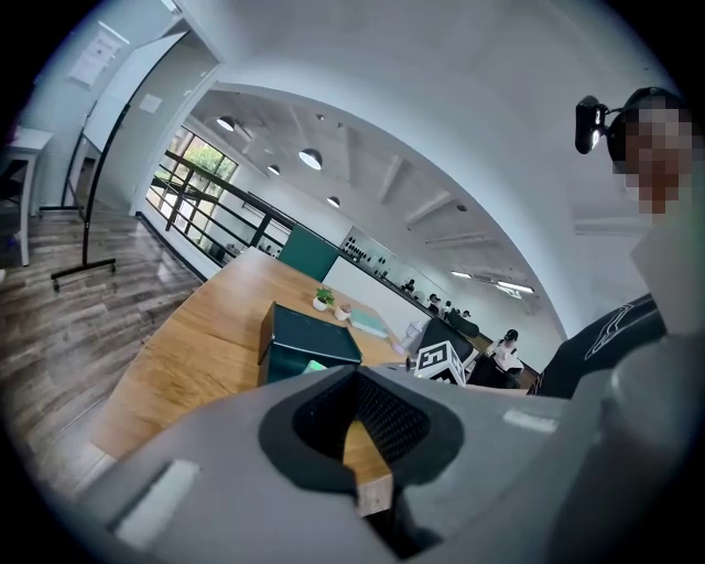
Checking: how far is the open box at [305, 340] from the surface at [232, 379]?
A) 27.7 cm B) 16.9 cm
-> B
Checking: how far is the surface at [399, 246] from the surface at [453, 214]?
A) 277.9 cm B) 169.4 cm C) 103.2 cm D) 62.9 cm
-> A
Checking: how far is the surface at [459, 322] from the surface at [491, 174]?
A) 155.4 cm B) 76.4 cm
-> A
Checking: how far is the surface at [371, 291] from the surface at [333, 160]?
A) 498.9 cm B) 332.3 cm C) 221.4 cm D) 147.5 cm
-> A
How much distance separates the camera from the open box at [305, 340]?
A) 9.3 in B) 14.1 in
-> B
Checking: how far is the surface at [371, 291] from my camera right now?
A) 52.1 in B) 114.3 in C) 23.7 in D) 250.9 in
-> A
